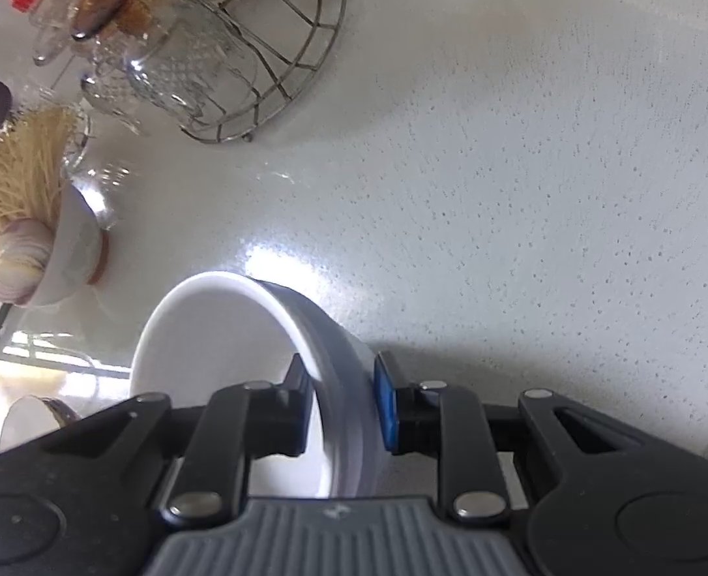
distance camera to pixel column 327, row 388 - 122 mm
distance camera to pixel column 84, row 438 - 75 mm
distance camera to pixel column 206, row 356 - 189 mm
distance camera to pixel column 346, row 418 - 122 mm
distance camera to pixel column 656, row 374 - 162 mm
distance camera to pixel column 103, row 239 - 390 mm
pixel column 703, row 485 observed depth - 53 mm
